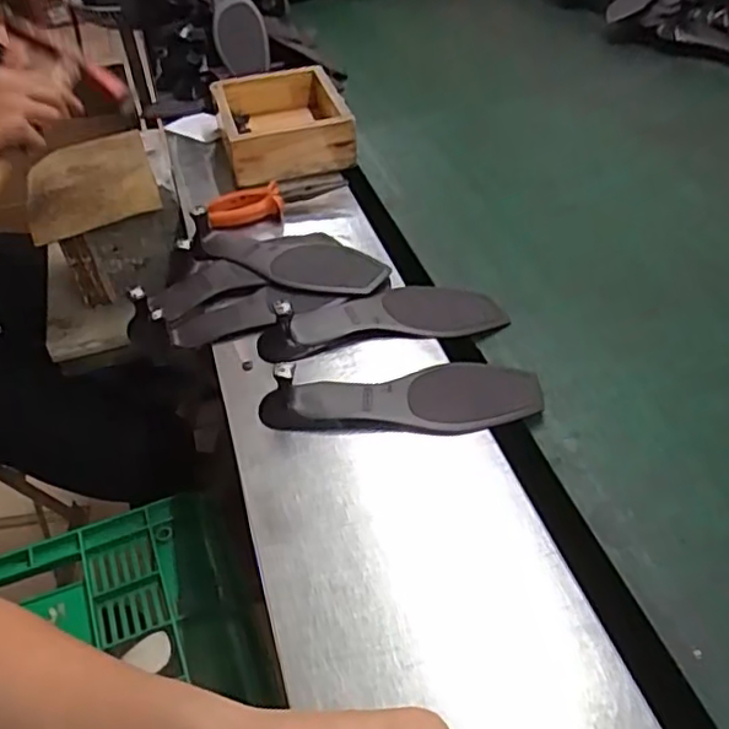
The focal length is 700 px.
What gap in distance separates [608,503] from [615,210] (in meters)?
0.409

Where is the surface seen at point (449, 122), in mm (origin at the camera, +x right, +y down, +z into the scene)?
(113, -329, 1011)

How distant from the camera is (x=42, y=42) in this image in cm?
79.2

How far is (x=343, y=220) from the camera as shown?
2.692 feet

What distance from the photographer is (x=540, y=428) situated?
58.0 centimetres

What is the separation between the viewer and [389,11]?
162.0 centimetres

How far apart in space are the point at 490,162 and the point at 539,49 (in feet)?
1.410

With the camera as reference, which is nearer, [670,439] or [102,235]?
[670,439]

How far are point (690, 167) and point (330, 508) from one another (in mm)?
648

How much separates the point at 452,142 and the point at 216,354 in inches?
18.62

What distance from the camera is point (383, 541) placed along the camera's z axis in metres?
0.484

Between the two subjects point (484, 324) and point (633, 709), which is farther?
point (484, 324)

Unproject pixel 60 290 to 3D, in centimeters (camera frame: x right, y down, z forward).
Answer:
(-41.8, -10.0, 94.8)

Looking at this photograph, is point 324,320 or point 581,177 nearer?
point 324,320

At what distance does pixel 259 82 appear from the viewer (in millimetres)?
990

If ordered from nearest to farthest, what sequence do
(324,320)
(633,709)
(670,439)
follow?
(633,709), (670,439), (324,320)

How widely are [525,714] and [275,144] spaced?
68.7 centimetres

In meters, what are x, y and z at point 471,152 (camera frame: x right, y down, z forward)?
(0.131, -0.261, 0.917)

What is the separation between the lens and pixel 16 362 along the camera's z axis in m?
0.907

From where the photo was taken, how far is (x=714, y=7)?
3.721ft

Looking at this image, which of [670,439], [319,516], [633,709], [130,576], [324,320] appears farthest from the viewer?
[130,576]

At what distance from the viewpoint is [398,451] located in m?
0.546

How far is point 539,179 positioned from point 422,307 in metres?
0.285
